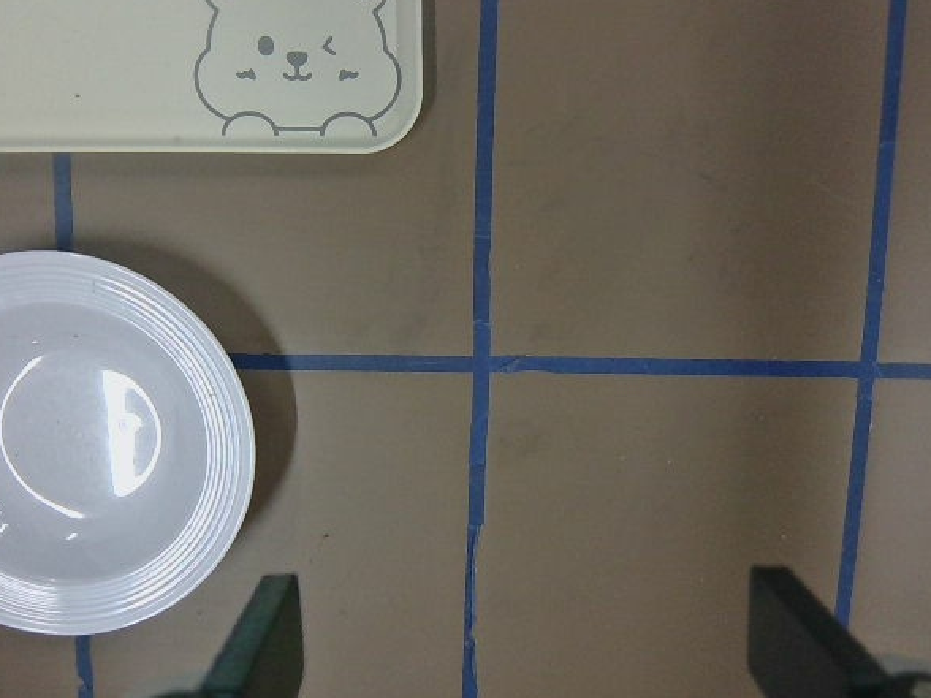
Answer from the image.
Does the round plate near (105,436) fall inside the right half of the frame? No
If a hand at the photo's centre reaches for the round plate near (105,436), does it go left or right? Left
